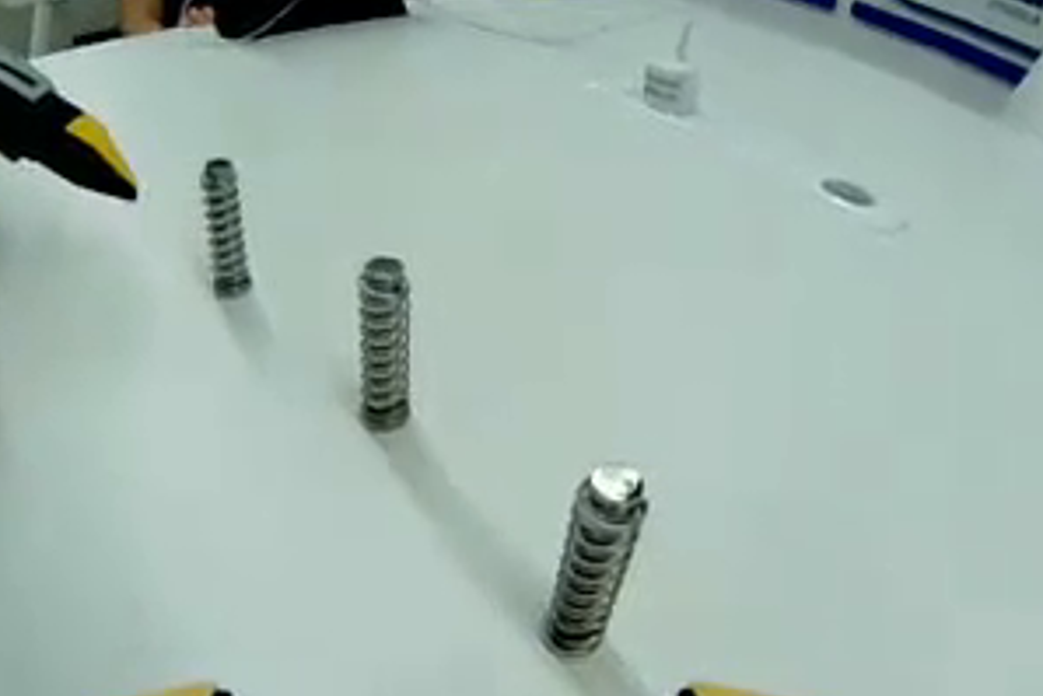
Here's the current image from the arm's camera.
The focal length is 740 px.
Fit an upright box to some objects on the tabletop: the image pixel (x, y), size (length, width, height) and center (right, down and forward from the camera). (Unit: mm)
1. metal spring: [610, 505], [13, 12, 58], [16, 52, 164] mm

